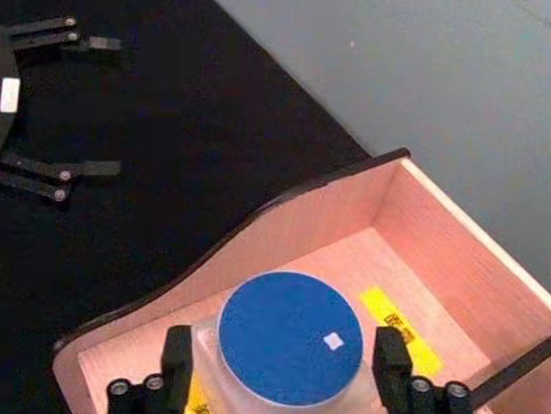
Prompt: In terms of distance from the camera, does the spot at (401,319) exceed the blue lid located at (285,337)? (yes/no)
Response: yes

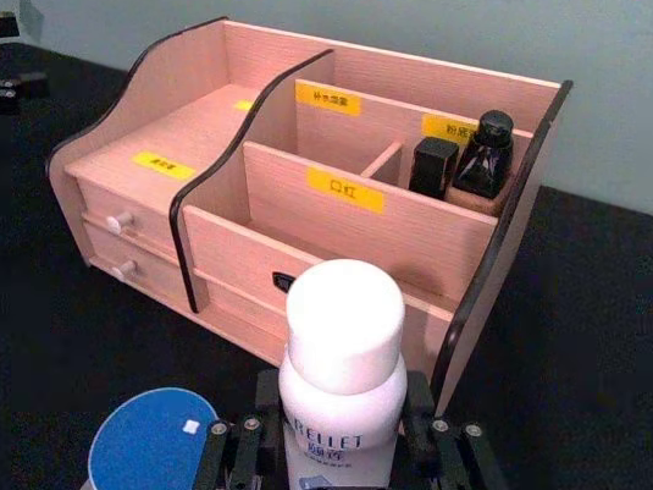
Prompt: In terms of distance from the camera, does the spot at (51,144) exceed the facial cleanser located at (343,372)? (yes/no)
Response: yes

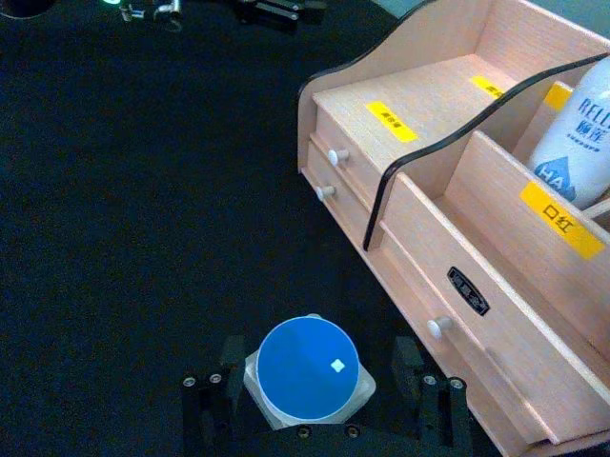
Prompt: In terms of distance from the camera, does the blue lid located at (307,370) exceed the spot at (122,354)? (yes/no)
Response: no

